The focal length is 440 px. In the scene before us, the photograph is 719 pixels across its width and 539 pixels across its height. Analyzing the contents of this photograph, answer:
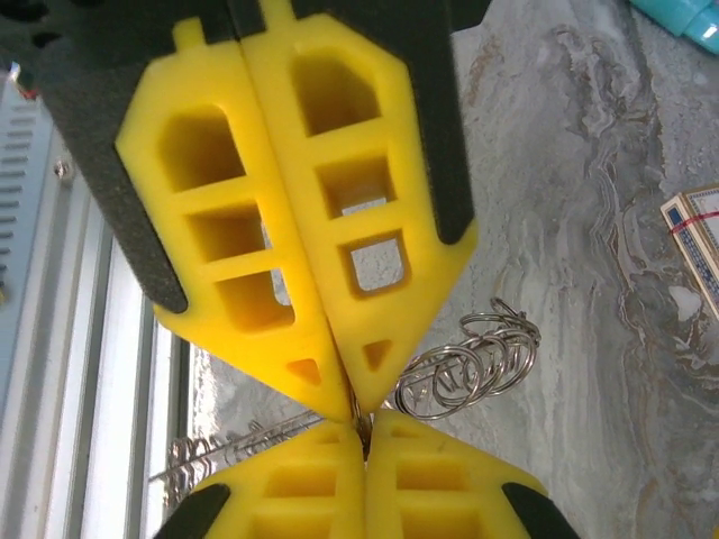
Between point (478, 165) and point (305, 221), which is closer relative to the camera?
point (305, 221)

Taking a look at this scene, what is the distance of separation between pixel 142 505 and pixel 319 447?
0.655ft

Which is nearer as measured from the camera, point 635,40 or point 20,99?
point 20,99

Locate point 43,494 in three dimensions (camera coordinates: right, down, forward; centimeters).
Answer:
(-16.2, 11.4, 22.1)

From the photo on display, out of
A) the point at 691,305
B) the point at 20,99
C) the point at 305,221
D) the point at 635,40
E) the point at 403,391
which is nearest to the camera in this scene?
the point at 305,221

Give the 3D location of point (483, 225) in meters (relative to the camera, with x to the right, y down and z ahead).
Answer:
(0.077, -0.028, 0.277)

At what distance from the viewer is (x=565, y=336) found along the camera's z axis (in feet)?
0.83

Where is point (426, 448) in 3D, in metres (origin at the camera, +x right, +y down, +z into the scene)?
(0.011, 0.030, 0.074)

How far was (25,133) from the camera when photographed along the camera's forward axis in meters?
0.30

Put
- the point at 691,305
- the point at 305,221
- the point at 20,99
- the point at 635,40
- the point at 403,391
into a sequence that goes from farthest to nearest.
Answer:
1. the point at 635,40
2. the point at 20,99
3. the point at 691,305
4. the point at 403,391
5. the point at 305,221

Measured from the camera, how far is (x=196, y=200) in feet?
0.20

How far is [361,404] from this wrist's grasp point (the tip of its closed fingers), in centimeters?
1.9

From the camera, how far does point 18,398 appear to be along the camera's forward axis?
0.24 meters

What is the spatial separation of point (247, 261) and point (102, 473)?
22.5 cm

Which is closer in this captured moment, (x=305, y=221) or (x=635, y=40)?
(x=305, y=221)

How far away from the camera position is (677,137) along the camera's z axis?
0.991 feet

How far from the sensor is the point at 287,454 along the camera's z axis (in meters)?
0.07

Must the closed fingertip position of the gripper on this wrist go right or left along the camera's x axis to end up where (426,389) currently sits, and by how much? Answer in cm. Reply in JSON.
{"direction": "right", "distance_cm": 3.3}

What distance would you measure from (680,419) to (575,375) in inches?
2.32

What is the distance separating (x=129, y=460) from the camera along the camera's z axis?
228 millimetres

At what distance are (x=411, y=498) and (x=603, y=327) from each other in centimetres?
23.7

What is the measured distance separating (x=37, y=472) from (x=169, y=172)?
0.25 m

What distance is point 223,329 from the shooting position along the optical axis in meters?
0.07

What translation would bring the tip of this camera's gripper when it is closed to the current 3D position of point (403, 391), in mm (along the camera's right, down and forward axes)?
(22, 29, 139)

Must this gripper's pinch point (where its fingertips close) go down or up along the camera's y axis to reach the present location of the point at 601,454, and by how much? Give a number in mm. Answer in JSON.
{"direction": "down", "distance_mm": 63}

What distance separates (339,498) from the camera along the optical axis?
6.1cm
